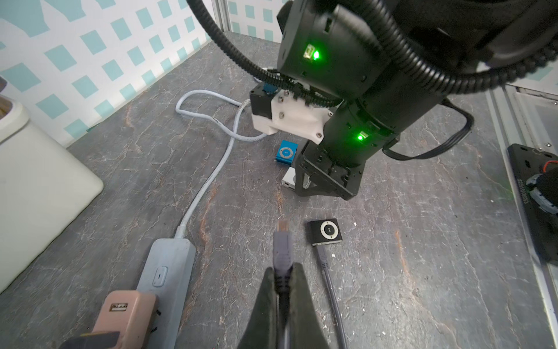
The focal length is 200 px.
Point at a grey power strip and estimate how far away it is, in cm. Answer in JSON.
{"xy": [169, 263], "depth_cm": 21.6}
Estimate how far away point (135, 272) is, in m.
0.23
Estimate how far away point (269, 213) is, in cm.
27.8
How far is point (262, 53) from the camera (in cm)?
52.8
